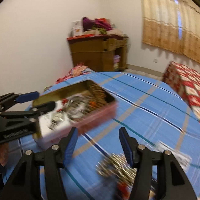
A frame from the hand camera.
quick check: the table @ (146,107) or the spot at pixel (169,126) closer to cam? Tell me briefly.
The spot at pixel (169,126) is nearer.

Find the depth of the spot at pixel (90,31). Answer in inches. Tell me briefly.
The spot at pixel (90,31) sits about 43.1 inches away.

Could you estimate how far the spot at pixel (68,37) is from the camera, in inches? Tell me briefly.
45.0 inches, roughly.

